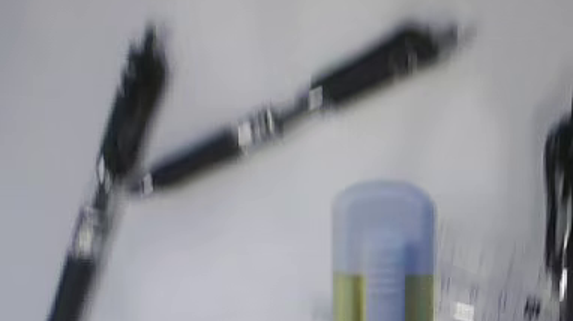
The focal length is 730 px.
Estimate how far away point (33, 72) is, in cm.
32.7
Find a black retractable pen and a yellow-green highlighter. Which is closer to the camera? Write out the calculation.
Black retractable pen: at (413, 47), depth ≈ 26.1 cm
Yellow-green highlighter: at (383, 248), depth ≈ 10.7 cm
Comparison: 10.7 < 26.1
Answer: yellow-green highlighter
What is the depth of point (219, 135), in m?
0.29
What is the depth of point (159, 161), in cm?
30.6
